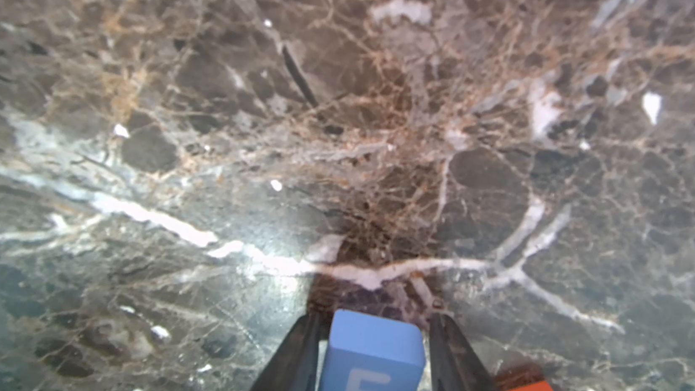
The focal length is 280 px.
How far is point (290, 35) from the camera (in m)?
0.077
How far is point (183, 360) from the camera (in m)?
0.101
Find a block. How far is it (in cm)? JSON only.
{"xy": [375, 352], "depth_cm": 7.9}
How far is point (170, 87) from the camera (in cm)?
8.0
